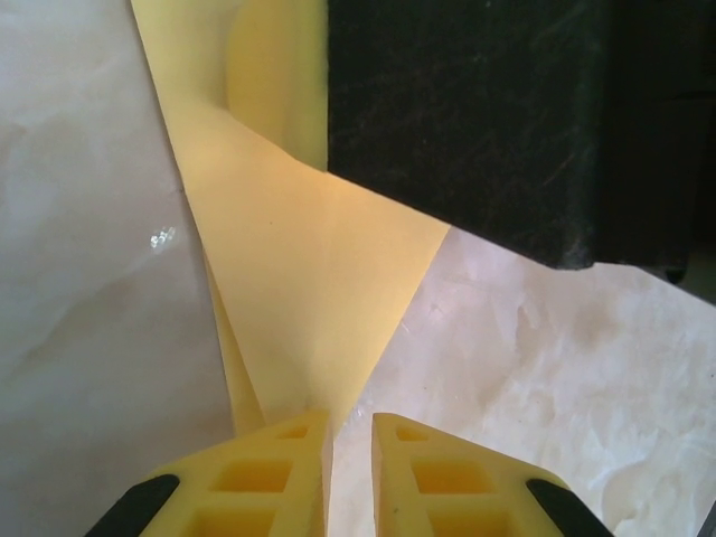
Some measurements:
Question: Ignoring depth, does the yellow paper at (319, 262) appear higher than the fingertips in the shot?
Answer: yes

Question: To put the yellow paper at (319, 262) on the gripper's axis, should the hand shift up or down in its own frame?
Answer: up

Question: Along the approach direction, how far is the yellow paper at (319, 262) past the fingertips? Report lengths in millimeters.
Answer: 25 mm

